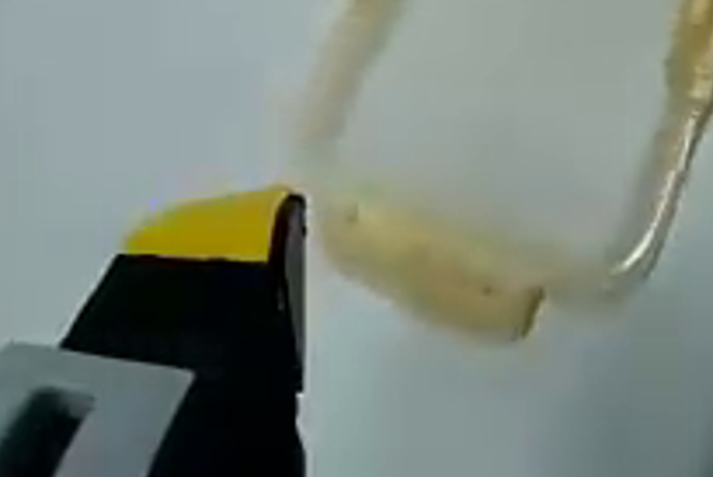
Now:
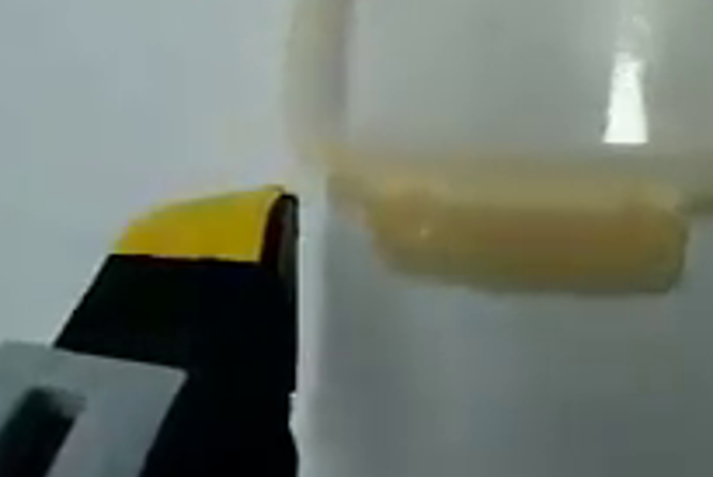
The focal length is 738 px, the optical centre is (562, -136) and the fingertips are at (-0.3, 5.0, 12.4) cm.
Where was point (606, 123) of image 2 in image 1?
[518, 212]
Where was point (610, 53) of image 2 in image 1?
[542, 162]
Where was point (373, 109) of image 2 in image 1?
[355, 156]
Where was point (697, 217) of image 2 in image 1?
[551, 303]
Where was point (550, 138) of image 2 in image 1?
[473, 210]
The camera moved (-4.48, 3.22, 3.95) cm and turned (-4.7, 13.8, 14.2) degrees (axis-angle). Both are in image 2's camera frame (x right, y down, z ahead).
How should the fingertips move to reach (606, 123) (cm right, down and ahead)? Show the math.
Same point in image 1: (518, 212)
Lens distortion: large, but it has little effect on this depth
Without the rotation = (518, 212) rotated by (4.7, -13.8, -14.2) degrees = (421, 172)
Parallax in x = 421 - 606 = -185 px
Pixels from centre = 421 - 562 = -141 px
Depth = (focal length * move right - pixels from centre * move ahead) / parallax = (738 * (-4.48) - (-141) * 3.95) / (-185) = (-3306.24 - (-556.95)) / (-185) = -2749.29 / (-185) = 14.9 cm
Right of the camera: about 0.9 cm
Down from the camera: about 5.5 cm
Offset = (right, down, depth) - fingertips = (0.9, 5.5, 14.9) - (-0.3, 5.0, 12.4) = (1.2, 0.5, 2.5) cm
Between the fingers? no
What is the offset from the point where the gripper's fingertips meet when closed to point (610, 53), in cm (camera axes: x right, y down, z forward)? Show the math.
Same point in image 1: (542, 162)
Lens distortion: large, but it has little effect on this depth
Without the rotation = (542, 162) rotated by (4.7, -13.8, -14.2) degrees = (432, 118)
Parallax in x = 432 - 610 = -178 px
Pixels from centre = 432 - 562 = -130 px
Depth = (focal length * move right - pixels from centre * move ahead) / parallax = (738 * (-4.48) - (-130) * 3.95) / (-178) = (-3306.24 - (-513.5)) / (-178) = -2792.74 / (-178) = 15.7 cm
Right of the camera = (x - centre x) * depth / focal length = (610 - 562) * 15.7 / 738 = 1.0 cm
Down from the camera = (y - centre y) * depth / focal length = (53 - (-136)) * 15.7 / 738 = 4.0 cm
Offset = (right, down, depth) - fingertips = (1.0, 4.0, 15.7) - (-0.3, 5.0, 12.4) = (1.3, -1.0, 3.3) cm
Between the fingers? no
